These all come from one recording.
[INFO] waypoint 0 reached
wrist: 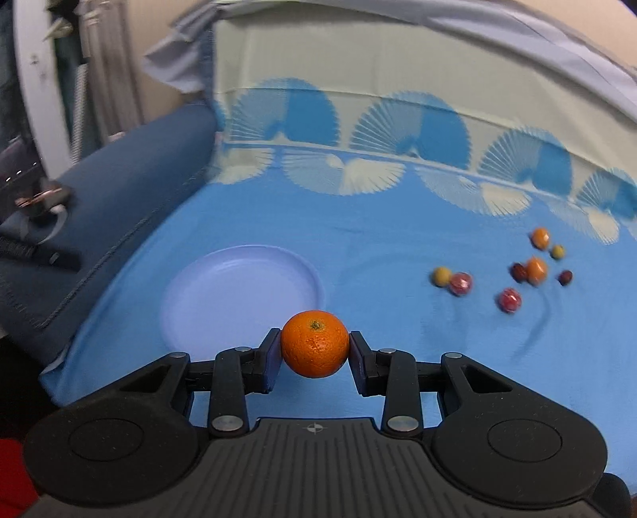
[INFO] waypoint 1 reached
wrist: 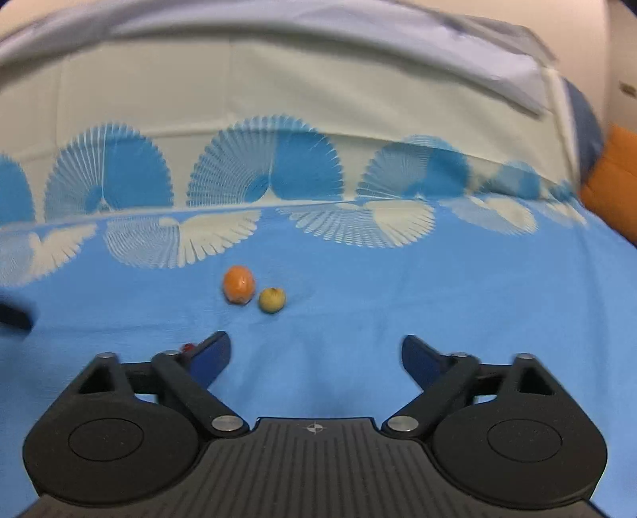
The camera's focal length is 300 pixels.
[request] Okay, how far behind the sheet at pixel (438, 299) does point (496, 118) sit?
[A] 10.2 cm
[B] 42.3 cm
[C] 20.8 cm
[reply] C
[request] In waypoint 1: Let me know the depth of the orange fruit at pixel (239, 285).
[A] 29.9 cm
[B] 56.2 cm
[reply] A
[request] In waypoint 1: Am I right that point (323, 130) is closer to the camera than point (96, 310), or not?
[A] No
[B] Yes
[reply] A
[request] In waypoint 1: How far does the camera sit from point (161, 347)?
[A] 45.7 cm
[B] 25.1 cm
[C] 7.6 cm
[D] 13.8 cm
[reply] B
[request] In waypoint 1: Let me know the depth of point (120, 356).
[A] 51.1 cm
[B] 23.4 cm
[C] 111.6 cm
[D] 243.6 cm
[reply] B
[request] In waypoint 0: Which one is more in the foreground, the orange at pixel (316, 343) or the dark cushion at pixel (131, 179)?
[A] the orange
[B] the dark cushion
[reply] A
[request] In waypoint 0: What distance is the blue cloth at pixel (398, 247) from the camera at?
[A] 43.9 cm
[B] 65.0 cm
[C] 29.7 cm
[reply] A
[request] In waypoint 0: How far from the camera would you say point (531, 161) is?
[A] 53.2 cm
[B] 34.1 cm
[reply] A
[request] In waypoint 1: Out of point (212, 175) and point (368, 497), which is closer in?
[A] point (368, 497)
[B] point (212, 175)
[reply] A
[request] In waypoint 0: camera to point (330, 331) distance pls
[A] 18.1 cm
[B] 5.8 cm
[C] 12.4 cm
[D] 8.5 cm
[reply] C
